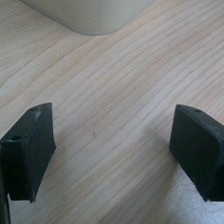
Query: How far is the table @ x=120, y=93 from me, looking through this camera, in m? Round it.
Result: 0.12 m
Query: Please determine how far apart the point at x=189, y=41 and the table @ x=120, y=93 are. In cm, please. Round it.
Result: 7 cm
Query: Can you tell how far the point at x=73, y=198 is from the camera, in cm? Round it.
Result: 9 cm
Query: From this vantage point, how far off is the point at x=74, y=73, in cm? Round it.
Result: 13 cm
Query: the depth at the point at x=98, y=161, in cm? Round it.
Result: 10 cm
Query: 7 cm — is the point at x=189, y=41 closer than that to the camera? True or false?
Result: False
